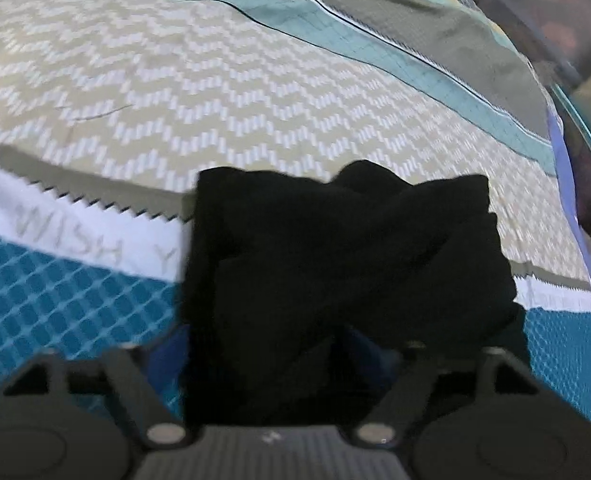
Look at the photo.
Checking: how far is point (x=45, y=167) from my camera right now?
[A] 168 mm
[B] 107 mm
Answer:
A
Checking: how far is point (x=399, y=105) from my camera right now?
[A] 288 mm
[B] 425 mm
Answer:
B
Checking: how far is point (x=18, y=79) from my camera right now?
[A] 186 mm
[B] 262 mm
[C] 94 mm
[D] 132 mm
Answer:
A
Checking: how far is point (x=337, y=33) from my camera right now?
[A] 213 mm
[B] 447 mm
[C] 309 mm
Answer:
B
Checking: how far is point (x=428, y=138) from my camera right now?
[A] 225 mm
[B] 419 mm
Answer:
B
Checking: how far is point (x=276, y=109) from my camera right now?
[A] 480 mm
[B] 1153 mm
[C] 309 mm
[D] 744 mm
Answer:
C
